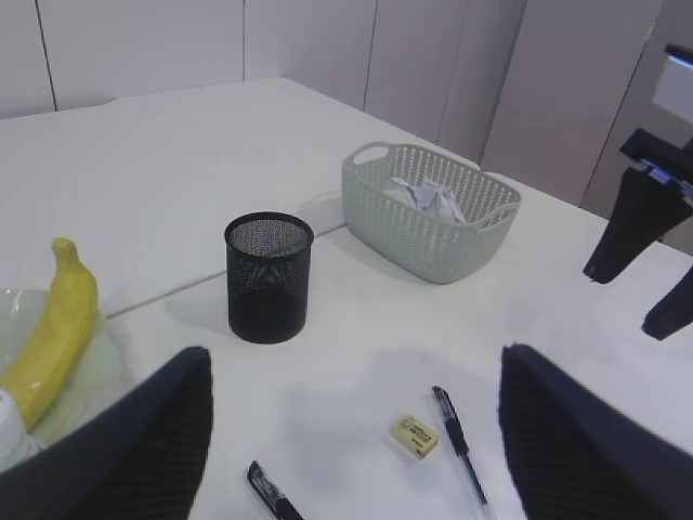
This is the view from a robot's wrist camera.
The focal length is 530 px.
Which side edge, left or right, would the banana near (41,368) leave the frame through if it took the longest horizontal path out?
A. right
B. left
A.
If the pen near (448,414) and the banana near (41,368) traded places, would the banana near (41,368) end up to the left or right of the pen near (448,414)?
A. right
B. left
A.
